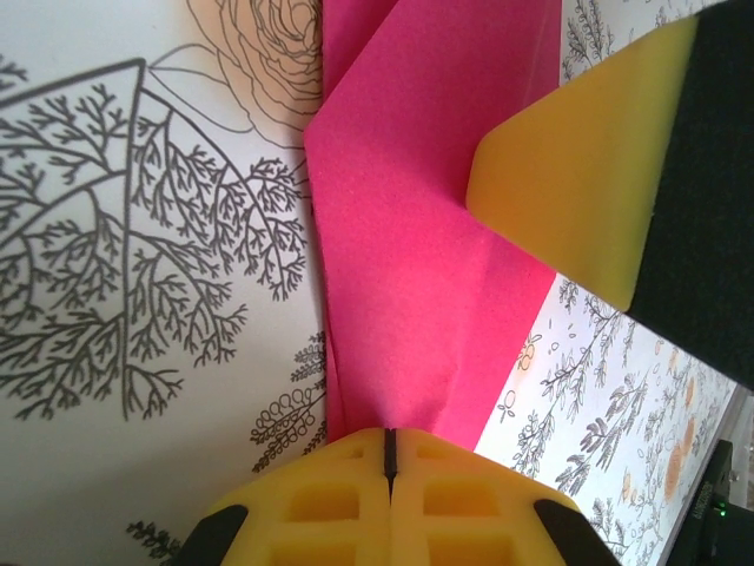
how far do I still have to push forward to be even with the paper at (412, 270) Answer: ~1.6 centimetres
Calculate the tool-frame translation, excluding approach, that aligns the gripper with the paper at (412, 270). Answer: 0.5 centimetres right / 3.3 centimetres up
